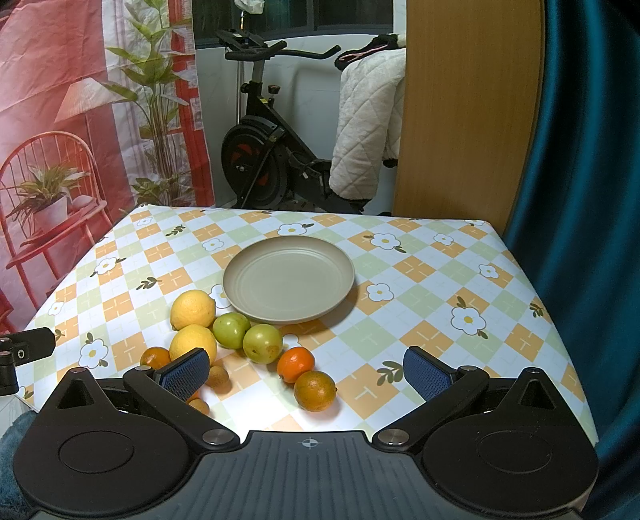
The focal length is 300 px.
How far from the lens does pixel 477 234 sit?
56.3 cm

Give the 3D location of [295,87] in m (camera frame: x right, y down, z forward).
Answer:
(-0.064, -1.005, 1.332)

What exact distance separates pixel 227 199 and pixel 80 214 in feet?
3.26

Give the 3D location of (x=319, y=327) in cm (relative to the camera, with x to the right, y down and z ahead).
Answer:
(1.7, 6.2, 39.4)

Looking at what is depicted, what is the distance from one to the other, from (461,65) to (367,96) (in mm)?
334

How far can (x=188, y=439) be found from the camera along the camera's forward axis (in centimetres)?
5.7

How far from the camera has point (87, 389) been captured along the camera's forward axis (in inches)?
2.53

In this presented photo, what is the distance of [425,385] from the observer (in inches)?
4.28

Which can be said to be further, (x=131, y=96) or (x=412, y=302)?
(x=131, y=96)

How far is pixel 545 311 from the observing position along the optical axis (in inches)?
15.46

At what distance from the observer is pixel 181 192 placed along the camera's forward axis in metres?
1.17

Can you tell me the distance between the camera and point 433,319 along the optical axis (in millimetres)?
393

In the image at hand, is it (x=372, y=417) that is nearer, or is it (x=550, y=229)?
(x=372, y=417)

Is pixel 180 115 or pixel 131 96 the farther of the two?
pixel 180 115

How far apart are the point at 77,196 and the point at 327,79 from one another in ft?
3.96

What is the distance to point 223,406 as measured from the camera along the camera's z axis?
30.6 centimetres

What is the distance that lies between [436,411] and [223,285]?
1.273ft
